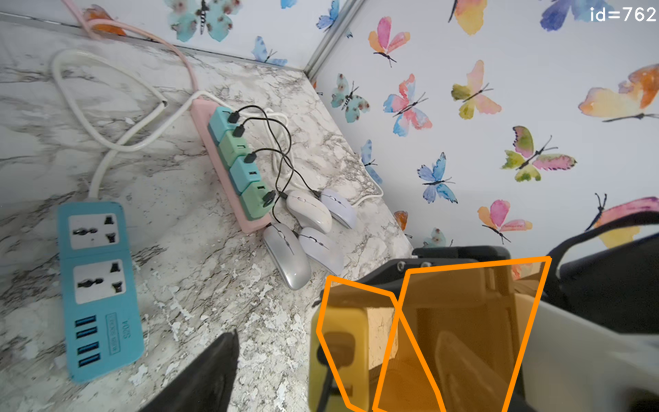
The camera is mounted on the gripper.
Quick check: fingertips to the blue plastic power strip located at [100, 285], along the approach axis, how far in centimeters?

10.5 cm forward.

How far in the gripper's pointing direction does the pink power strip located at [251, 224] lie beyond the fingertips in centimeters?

24.6 cm or so.

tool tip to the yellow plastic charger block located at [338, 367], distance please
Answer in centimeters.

The fingertips are 0.9 cm from the yellow plastic charger block located at [338, 367].

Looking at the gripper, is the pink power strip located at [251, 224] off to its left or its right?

For the pink power strip located at [251, 224], it's left.

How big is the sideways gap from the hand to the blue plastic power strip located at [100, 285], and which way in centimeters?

Estimate: 22.3 cm to the left.

